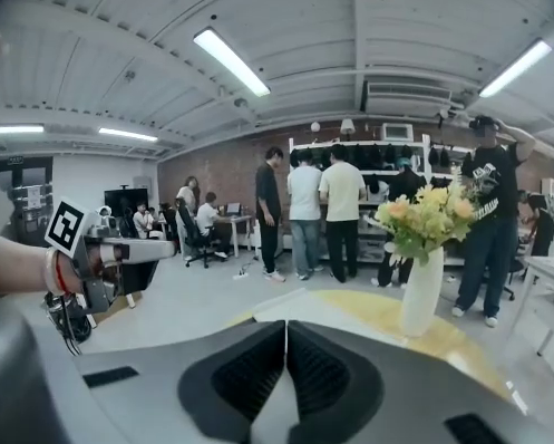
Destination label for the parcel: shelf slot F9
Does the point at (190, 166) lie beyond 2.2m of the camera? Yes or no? yes
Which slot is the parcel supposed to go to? The parcel should go to slot F9.
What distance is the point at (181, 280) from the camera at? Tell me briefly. 2.4m or so.
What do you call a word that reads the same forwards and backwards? A palindrome
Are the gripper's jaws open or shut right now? Closed, or very nearly so
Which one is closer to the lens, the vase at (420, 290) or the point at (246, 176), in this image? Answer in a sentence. That's the vase at (420, 290).
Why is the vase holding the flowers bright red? The vase isn't red; it's white.
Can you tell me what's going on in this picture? A wide-angle view from a gripper shows a workshop-like office with several people standing near shelves, others by desks, and a vase of flowers on a round table in front.
